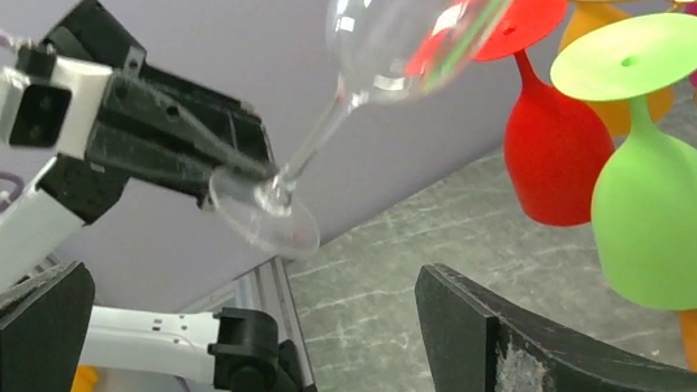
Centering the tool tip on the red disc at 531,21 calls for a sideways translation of 6.9 in to the right.
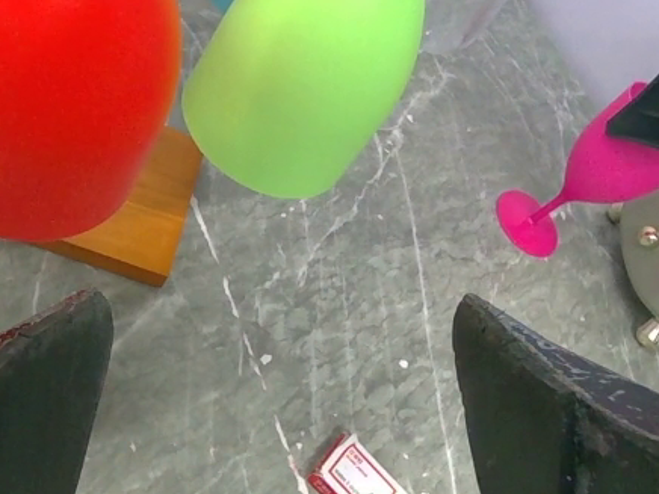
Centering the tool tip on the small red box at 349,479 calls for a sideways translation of 1.3 in to the right.
